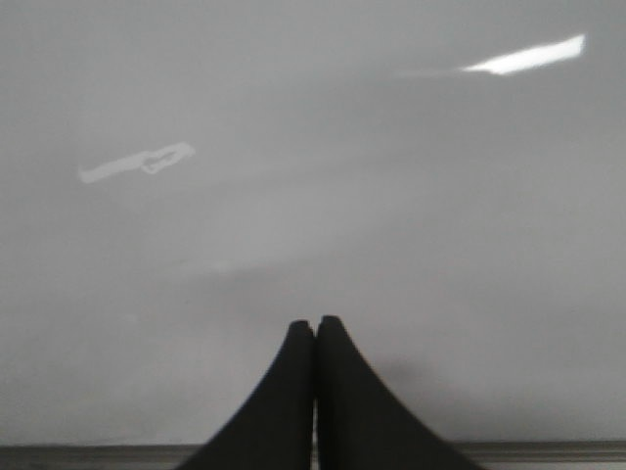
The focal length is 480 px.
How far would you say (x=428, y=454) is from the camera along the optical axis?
6.3 cm

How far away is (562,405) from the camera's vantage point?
0.197 meters

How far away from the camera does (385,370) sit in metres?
0.214

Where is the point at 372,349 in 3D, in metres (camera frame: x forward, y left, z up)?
(0.215, -0.025, -0.056)

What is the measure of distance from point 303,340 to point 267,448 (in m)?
0.037

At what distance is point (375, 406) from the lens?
0.076m

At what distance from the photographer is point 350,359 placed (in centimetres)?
9.2

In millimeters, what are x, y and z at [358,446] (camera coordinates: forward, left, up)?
(65, -6, -30)

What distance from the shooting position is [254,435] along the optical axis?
6.9 centimetres

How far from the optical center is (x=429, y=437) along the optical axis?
0.068 meters

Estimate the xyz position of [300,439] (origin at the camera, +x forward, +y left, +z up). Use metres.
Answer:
(0.068, 0.002, -0.030)

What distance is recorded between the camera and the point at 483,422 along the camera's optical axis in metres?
0.202

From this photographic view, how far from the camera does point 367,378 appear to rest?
3.36 inches

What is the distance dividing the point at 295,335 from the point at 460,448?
0.507 feet
